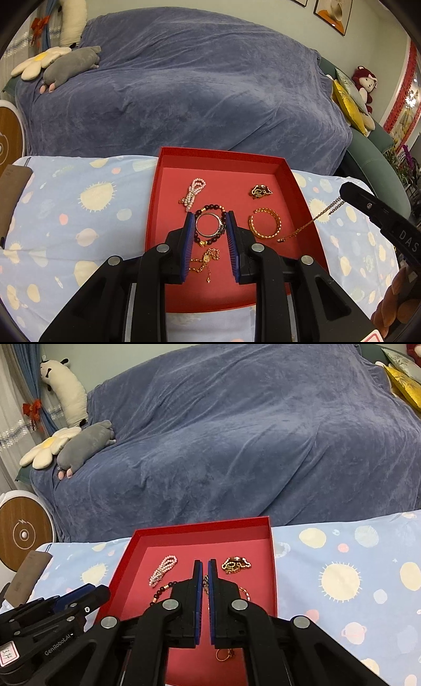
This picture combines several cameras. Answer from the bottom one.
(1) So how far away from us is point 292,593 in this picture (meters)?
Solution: 0.242 meters
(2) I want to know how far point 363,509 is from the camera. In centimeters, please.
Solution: 63.4 centimeters
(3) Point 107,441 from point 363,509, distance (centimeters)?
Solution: 144.5 centimeters
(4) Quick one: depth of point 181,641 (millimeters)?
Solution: 67 millimeters
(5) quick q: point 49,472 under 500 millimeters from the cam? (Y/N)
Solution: N
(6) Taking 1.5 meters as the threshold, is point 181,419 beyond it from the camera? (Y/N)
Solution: N
